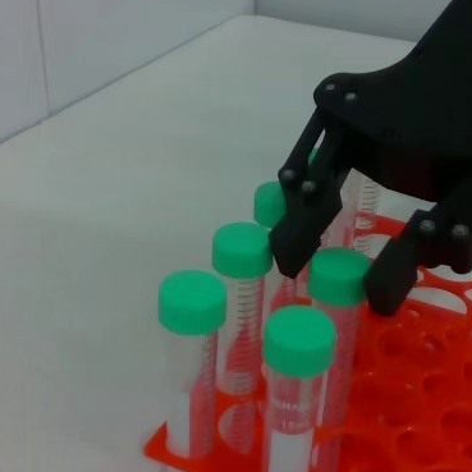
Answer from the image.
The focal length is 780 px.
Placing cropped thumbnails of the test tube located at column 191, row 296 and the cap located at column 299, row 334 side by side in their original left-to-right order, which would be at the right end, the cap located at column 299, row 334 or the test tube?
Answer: the cap
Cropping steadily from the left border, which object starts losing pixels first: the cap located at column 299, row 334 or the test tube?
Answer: the test tube
